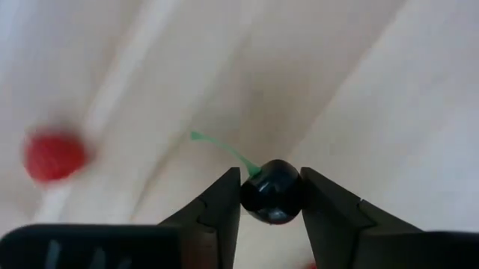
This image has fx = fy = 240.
Would a block dropped immediately to the image-left of the red cherry at [55, 153] crowd the space between the red cherry at [55, 153] and the dark cherry at [272, 190]?
=> No.
Which way should the gripper drift, right or left, to steer clear of the red cherry at [55, 153]?
=> Right.
